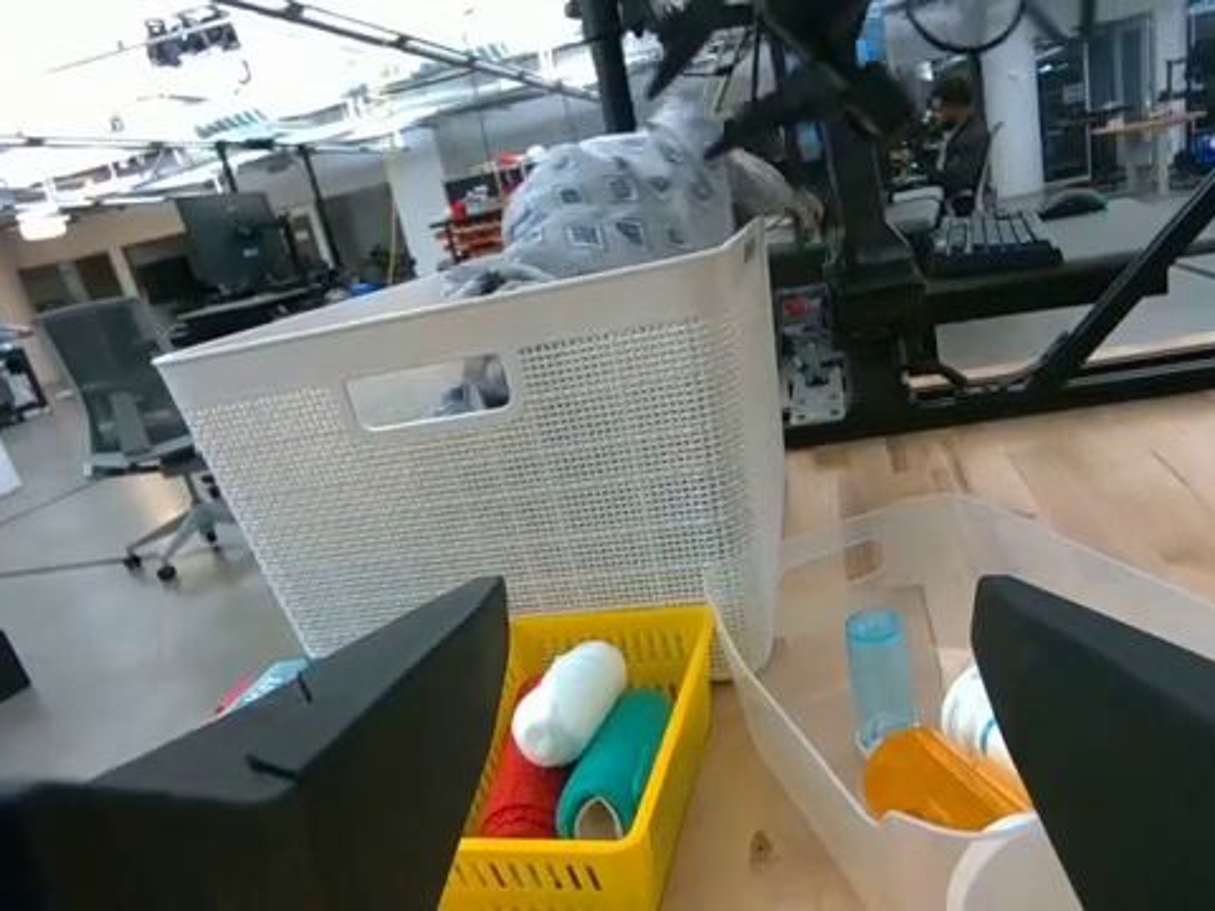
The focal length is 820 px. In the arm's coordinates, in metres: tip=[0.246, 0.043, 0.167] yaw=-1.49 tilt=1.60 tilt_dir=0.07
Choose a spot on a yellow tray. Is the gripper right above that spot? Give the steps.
Yellow tray: at (593, 770)
Going straight down, the gripper lands: below the picture
Offset right in the picture ≈ -0.071 m
Offset up in the picture ≈ 0.161 m
Picture right, in the arm's axes = (cos(yaw), sin(yaw)) = (cos(-1.49), sin(-1.49)) = (0.081, -0.997)
Picture up, in the arm's axes = (-sin(yaw), cos(yaw)) = (0.997, 0.081)
Move = offset right * picture right + offset up * picture up = -0.071 * (0.081, -0.997) + 0.161 * (0.997, 0.081) = (0.155, 0.084) m
Goal = tip + move = (0.246, 0.043) + (0.155, 0.084) = (0.401, 0.127) m
Distance to move = sqrt(0.155^2 + 0.084^2) = 0.176 m
Lined up (within 0.02 m)? 0.176 >= 0.02, so no
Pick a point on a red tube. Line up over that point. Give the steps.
Red tube: at (517, 790)
Going straight down, the gripper lands: below the picture
Offset right in the picture ≈ -0.106 m
Offset up in the picture ≈ 0.170 m
Picture right, in the arm's axes = (cos(yaw), sin(yaw)) = (cos(-1.49), sin(-1.49)) = (0.081, -0.997)
Picture up, in the arm's axes = (-sin(yaw), cos(yaw)) = (0.997, 0.081)
Move = offset right * picture right + offset up * picture up = -0.106 * (0.081, -0.997) + 0.170 * (0.997, 0.081) = (0.161, 0.119) m
Goal = tip + move = (0.246, 0.043) + (0.161, 0.119) = (0.407, 0.162) m
Distance to move = sqrt(0.161^2 + 0.119^2) = 0.200 m
Lined up before the move (within 0.02 m)? 0.200 >= 0.02, so no
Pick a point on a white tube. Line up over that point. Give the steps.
White tube: at (565, 702)
Going straight down, the gripper lands: below the picture
Offset right in the picture ≈ -0.082 m
Offset up in the picture ≈ 0.189 m
Picture right, in the arm's axes = (cos(yaw), sin(yaw)) = (cos(-1.49), sin(-1.49)) = (0.081, -0.997)
Picture up, in the arm's axes = (-sin(yaw), cos(yaw)) = (0.997, 0.081)
Move = offset right * picture right + offset up * picture up = -0.082 * (0.081, -0.997) + 0.189 * (0.997, 0.081) = (0.182, 0.097) m
Goal = tip + move = (0.246, 0.043) + (0.182, 0.097) = (0.428, 0.140) m
Distance to move = sqrt(0.182^2 + 0.097^2) = 0.206 m
Lined up before the move (within 0.02 m)? 0.206 >= 0.02, so no
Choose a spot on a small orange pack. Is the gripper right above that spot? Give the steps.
Small orange pack: at (930, 765)
Going straight down, the gripper lands: below the picture
Offset right in the picture ≈ 0.048 m
Offset up in the picture ≈ 0.134 m
Picture right, in the arm's axes = (cos(yaw), sin(yaw)) = (cos(-1.49), sin(-1.49)) = (0.081, -0.997)
Picture up, in the arm's axes = (-sin(yaw), cos(yaw)) = (0.997, 0.081)
Move = offset right * picture right + offset up * picture up = 0.048 * (0.081, -0.997) + 0.134 * (0.997, 0.081) = (0.137, -0.037) m
Goal = tip + move = (0.246, 0.043) + (0.137, -0.037) = (0.383, 0.006) m
Distance to move = sqrt(0.137^2 + (-0.037)^2) = 0.142 m
Lined up (within 0.02 m)? 0.142 >= 0.02, so no
